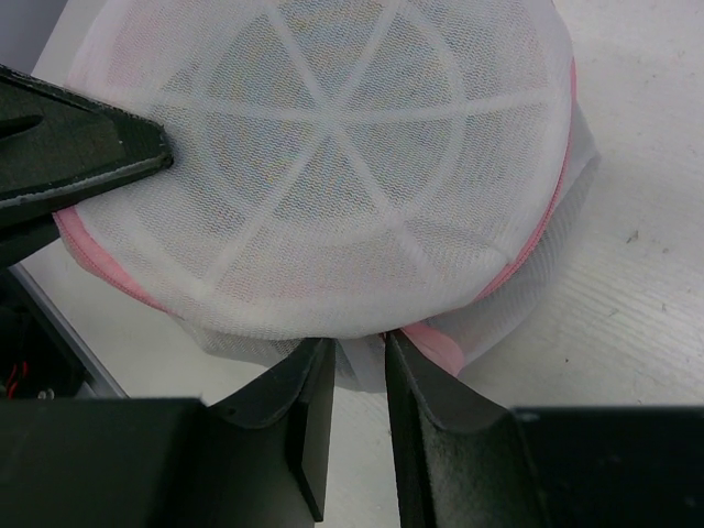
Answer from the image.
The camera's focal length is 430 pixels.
dist the spot at 393,270 to the spot at 306,384 in m? Answer: 0.048
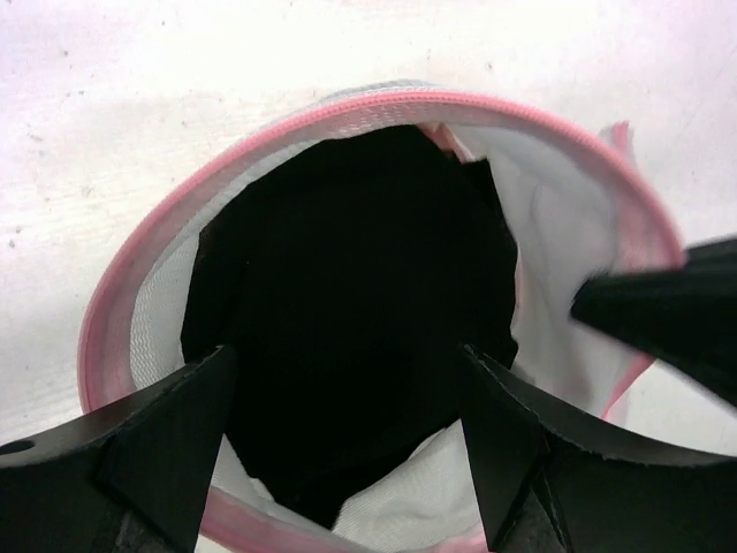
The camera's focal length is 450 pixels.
dist the spot at 676,154 to the spot at 615,413 in m? Answer: 0.185
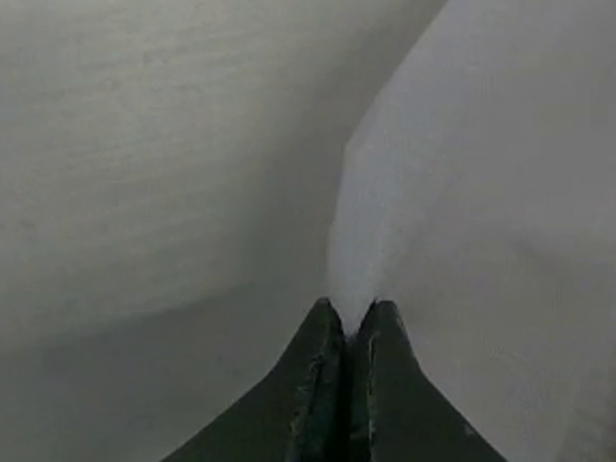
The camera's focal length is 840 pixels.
dist the spot at 471,78 to the spot at 486,450 in m? Answer: 0.093
